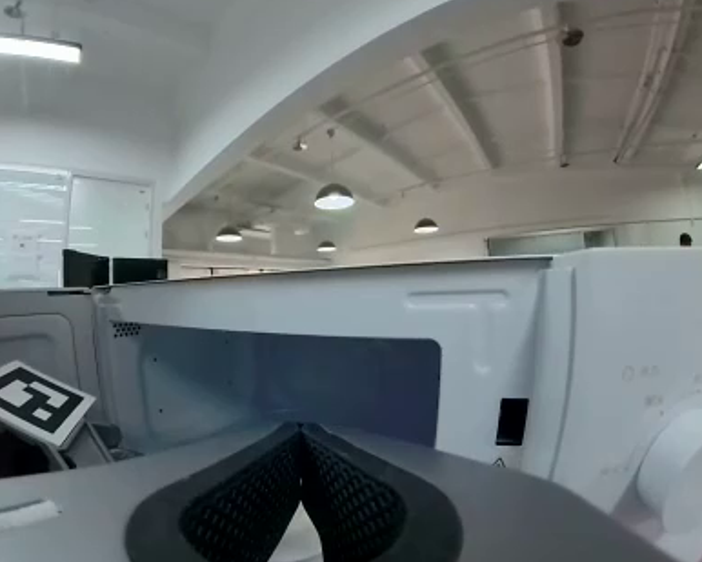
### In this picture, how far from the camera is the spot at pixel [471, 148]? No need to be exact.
About 14 ft.

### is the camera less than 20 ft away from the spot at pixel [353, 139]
Yes

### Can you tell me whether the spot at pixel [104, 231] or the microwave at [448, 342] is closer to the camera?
The microwave at [448, 342] sits closer.

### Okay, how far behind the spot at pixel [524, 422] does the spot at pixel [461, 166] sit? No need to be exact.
Depth difference is 15 ft.

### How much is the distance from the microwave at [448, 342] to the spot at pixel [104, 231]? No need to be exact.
11 ft or so.

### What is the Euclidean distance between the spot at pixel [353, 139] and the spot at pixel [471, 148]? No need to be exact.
About 7 ft apart.

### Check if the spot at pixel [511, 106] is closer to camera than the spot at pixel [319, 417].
No

